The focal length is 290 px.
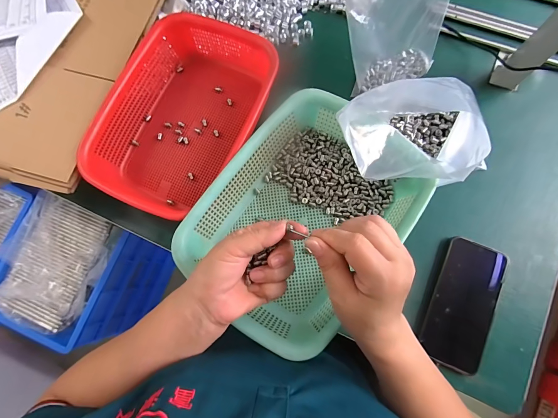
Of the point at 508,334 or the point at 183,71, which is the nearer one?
the point at 508,334

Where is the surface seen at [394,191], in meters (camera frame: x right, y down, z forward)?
(0.164, -0.024, 0.414)

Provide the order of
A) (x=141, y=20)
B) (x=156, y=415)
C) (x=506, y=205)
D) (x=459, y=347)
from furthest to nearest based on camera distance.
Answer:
(x=141, y=20) > (x=506, y=205) > (x=459, y=347) > (x=156, y=415)

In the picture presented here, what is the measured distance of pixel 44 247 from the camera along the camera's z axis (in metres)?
0.813

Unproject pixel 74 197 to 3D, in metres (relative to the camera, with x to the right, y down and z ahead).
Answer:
(-0.319, -0.018, 0.456)

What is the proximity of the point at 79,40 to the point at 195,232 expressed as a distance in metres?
0.364

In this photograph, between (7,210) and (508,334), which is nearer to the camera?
(508,334)

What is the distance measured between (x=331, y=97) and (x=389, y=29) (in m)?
0.127

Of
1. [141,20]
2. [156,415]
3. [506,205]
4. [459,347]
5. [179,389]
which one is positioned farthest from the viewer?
[141,20]

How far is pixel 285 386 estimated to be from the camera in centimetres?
25.0

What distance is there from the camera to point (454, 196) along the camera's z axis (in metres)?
0.418

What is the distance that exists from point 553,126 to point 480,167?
0.141m

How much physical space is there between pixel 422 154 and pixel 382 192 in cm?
7.6

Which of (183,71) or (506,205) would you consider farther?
(183,71)

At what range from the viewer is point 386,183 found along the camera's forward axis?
1.377 ft

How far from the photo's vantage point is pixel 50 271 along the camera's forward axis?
79.5 centimetres

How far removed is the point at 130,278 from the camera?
0.886m

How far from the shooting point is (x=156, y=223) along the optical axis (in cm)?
47.1

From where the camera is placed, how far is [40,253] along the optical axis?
0.816 metres

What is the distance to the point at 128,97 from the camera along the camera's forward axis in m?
0.439

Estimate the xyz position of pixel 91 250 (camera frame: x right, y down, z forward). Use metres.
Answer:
(-0.504, 0.112, 0.786)

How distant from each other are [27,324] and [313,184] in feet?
2.836

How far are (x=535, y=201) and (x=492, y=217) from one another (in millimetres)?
64
